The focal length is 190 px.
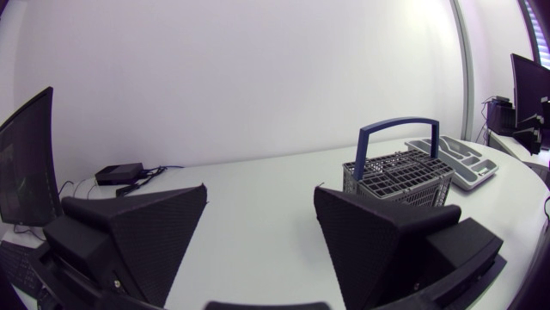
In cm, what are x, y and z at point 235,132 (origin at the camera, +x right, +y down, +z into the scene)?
(-13.0, -3.4, 79.1)

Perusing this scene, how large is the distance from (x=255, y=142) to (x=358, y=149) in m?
0.549

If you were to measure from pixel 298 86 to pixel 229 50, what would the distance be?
314mm

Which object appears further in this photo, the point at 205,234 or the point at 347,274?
the point at 205,234

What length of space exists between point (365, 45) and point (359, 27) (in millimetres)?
90

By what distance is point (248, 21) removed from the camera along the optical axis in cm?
68.1

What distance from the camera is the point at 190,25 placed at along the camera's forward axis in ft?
2.174

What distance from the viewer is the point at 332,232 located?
0.076 metres

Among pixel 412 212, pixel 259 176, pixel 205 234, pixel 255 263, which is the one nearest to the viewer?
pixel 412 212

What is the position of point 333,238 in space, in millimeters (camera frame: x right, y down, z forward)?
(29, 43, 74)

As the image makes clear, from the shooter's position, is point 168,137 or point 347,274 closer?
point 347,274

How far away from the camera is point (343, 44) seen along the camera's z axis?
729 mm

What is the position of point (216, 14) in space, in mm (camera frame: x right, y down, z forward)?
(-208, -517, 660)

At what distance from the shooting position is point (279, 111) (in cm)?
78.3

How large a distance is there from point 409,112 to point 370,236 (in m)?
1.083

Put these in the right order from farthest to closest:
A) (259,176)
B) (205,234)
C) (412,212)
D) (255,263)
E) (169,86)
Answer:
(169,86)
(259,176)
(205,234)
(255,263)
(412,212)

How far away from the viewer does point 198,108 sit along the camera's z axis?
75.6 cm

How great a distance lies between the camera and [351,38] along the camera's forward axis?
722 millimetres

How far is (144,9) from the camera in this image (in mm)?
614

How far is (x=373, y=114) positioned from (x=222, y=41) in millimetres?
743

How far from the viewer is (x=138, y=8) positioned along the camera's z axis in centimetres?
60.6

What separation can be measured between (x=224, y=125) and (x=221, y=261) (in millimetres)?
563

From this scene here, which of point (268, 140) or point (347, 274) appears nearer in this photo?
point (347, 274)
